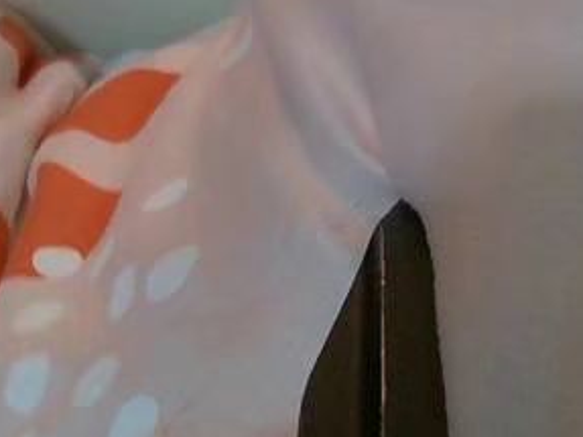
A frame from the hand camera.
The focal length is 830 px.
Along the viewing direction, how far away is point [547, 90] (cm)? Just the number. 8
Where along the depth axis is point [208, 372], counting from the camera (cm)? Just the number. 12
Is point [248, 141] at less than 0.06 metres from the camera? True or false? False.
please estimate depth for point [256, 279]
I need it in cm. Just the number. 12
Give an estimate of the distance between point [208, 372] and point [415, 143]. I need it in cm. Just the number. 5
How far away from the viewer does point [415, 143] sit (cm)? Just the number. 9
